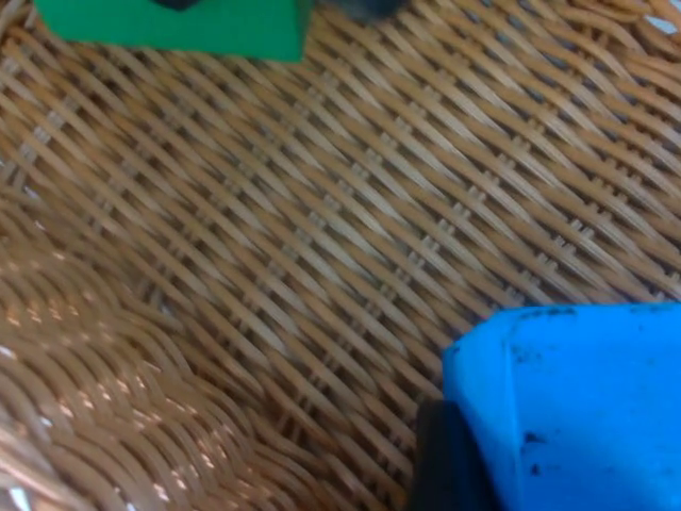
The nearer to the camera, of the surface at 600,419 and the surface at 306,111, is the surface at 600,419.
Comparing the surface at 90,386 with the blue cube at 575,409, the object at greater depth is the surface at 90,386.
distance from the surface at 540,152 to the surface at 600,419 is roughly 9 cm
